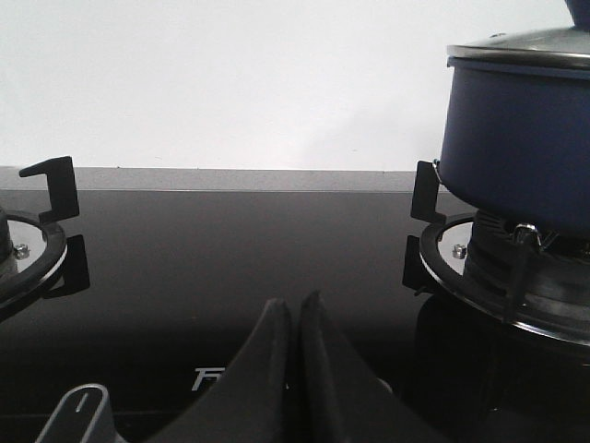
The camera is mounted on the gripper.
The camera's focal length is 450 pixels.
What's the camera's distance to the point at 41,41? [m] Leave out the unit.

0.494

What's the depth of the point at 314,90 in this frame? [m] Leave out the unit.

0.533

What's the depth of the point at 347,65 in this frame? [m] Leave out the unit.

0.526

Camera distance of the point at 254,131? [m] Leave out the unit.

0.545

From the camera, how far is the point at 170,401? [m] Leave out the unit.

0.216

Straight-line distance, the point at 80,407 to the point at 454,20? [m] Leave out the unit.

0.522

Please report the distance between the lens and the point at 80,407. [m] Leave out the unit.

0.153

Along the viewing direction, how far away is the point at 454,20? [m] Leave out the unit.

0.519

